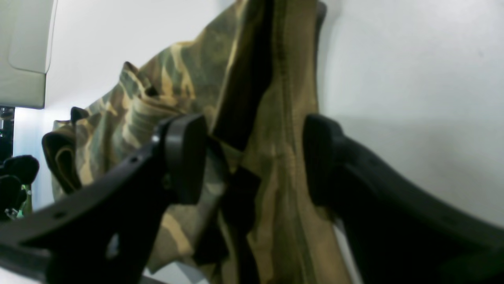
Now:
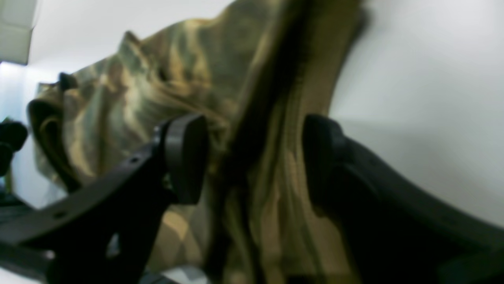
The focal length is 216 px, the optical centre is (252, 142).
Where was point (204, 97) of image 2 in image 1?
[189, 106]
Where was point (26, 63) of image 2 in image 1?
[42, 106]
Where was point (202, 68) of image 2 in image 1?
[188, 83]
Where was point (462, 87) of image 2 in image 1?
[400, 62]
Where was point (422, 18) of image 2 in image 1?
[360, 11]
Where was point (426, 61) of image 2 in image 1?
[368, 46]
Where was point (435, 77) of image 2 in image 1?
[377, 58]
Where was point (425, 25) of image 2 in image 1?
[363, 16]
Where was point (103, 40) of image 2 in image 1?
[106, 74]
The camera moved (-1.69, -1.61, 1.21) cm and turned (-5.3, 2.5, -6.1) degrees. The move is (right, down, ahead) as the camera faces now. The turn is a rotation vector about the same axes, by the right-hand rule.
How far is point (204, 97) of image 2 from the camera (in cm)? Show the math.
In image 1: (189, 106)
Lens distortion: small
With the camera's turn undone = (189, 106) rotated by (5.3, -2.5, 6.1) degrees = (183, 77)
Parallax in x = 183 - 204 = -21 px
Pixels from centre = 183 - 252 = -69 px
Depth = (focal length · move right - pixels from centre · move ahead) / parallax = (216 · (-1.69) - (-69) · 1.21) / (-21) = (-365.04 - (-83.49)) / (-21) = -281.55 / (-21) = 13.4 cm
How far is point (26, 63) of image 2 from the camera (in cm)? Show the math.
In image 1: (42, 106)
Lens distortion: too large to triangulate
Depth ≈ 52.8 cm
